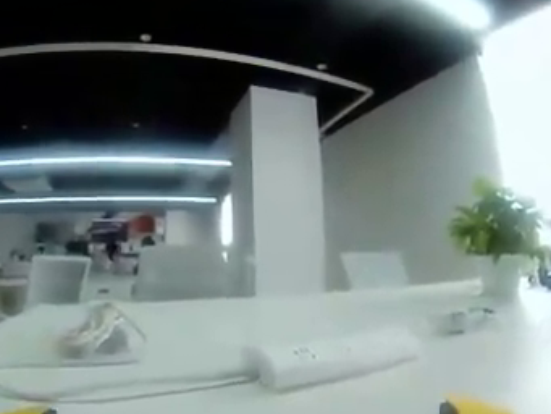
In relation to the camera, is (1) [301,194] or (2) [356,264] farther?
(1) [301,194]

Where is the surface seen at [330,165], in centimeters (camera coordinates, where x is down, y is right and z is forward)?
(-48.5, 64.1, 394.5)

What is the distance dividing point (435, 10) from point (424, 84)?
2.408ft

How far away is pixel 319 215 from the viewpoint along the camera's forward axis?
3.222 m

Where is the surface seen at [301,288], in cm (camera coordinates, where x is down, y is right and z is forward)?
(73.5, 24.1, 304.4)

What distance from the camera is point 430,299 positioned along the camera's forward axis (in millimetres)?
875

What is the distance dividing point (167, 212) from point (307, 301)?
374.6cm

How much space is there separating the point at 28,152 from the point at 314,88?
3.663 m

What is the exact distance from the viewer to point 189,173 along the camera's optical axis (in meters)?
4.722

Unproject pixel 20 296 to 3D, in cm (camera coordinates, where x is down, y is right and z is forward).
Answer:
(57.1, -175.6, 182.1)

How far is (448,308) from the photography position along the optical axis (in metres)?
0.731

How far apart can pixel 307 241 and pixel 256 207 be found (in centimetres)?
58.0

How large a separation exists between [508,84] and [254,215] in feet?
7.755

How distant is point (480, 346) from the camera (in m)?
0.388

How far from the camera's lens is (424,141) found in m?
2.702

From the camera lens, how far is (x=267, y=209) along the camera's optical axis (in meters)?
3.022

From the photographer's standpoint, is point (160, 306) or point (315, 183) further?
point (315, 183)

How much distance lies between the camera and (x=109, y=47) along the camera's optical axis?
2.387 m

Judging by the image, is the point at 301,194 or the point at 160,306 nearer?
the point at 160,306

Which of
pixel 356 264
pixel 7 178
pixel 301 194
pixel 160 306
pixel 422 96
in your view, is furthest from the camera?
pixel 7 178

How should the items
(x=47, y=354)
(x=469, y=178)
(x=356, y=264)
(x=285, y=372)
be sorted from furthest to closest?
(x=469, y=178) → (x=356, y=264) → (x=47, y=354) → (x=285, y=372)

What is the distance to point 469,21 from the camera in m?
2.026

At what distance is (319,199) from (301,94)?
1.086 meters
